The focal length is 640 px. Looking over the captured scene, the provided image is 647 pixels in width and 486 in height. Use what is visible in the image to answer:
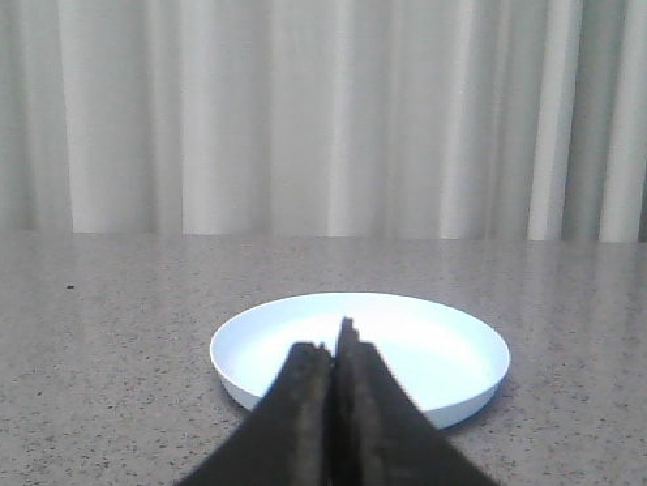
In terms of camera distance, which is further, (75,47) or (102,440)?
(75,47)

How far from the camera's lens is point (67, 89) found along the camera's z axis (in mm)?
724

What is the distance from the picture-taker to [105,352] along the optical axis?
437 mm

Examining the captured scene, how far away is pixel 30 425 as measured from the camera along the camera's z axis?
345 millimetres

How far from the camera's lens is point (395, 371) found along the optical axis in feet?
1.34

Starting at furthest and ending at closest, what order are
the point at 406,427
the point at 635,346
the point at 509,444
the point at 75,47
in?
1. the point at 75,47
2. the point at 635,346
3. the point at 509,444
4. the point at 406,427

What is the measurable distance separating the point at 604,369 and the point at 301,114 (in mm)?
448

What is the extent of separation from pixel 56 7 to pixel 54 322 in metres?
0.40

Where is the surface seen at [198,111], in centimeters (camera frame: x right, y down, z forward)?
(-14.1, -14.8, 72.7)

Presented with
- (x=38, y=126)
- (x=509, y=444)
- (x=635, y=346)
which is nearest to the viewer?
(x=509, y=444)

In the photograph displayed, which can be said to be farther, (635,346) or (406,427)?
(635,346)

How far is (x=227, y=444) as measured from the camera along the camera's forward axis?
82 millimetres

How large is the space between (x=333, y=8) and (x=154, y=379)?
47.1 cm

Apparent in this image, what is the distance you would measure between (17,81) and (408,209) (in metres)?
0.48

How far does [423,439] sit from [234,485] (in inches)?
1.03

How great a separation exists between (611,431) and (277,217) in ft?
1.65

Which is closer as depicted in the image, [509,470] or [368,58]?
[509,470]

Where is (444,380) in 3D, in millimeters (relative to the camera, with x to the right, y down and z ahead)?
(75, 85, 394)

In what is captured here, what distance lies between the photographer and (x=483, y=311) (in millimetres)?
519

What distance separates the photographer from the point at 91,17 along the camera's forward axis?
2.330 ft

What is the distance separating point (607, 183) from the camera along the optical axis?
2.468ft

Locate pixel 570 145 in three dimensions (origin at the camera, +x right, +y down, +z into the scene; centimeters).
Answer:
(28.8, -11.3, 74.2)

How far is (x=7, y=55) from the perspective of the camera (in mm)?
737
